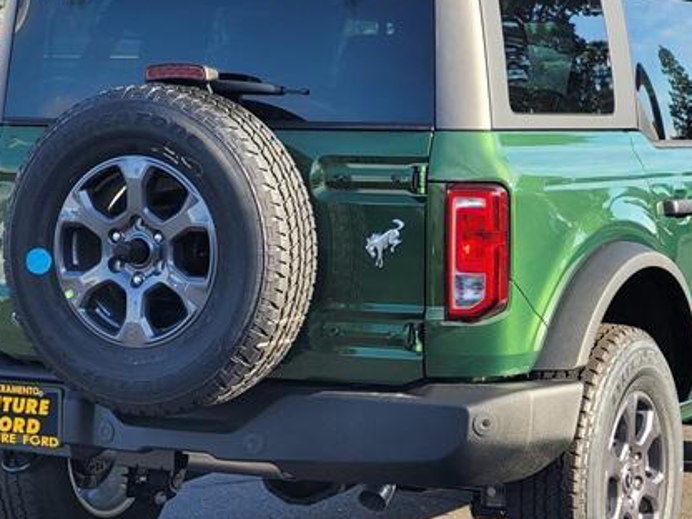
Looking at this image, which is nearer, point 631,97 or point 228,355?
point 228,355

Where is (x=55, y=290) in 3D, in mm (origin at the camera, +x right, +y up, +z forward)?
(-795, -85, 4743)

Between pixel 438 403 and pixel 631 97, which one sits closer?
pixel 438 403

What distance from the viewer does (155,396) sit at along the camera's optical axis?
15.0 feet

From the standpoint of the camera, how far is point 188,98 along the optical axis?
4578 mm

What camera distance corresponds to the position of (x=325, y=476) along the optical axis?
464 cm

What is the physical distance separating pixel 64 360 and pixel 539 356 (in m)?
1.30

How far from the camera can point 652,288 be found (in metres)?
5.42

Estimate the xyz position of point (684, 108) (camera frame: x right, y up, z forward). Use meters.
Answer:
(1.15, 0.51, 5.77)

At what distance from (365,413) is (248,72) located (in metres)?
1.04

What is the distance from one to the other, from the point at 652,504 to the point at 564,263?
3.20ft

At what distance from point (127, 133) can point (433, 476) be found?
1215 mm

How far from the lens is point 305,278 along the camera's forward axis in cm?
457

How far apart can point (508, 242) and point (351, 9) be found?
0.81m

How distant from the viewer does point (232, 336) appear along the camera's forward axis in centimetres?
444

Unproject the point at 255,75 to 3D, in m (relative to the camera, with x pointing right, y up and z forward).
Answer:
(-0.26, 0.52, 4.86)

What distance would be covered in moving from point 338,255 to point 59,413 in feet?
3.08

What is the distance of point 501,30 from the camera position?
15.8 ft

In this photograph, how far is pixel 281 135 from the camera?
473 centimetres

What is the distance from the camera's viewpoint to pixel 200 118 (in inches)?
177
